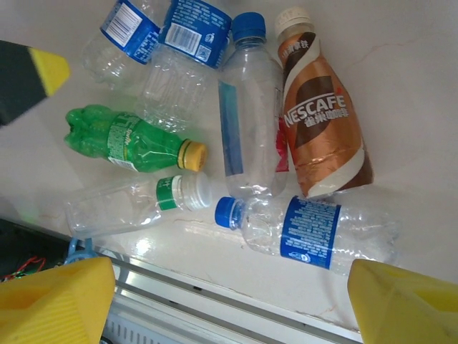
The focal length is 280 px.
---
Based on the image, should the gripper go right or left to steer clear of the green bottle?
right

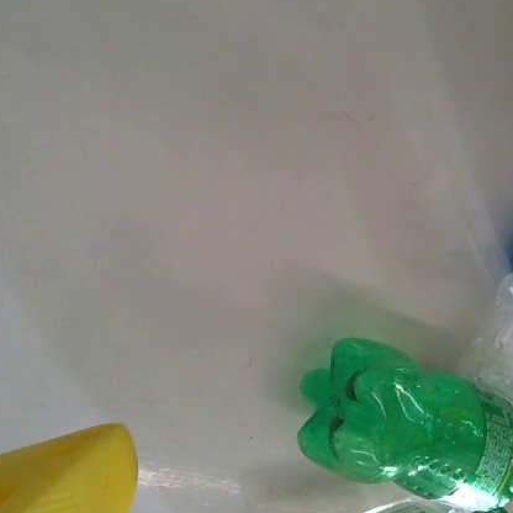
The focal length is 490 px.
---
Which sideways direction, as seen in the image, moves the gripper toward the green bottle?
right

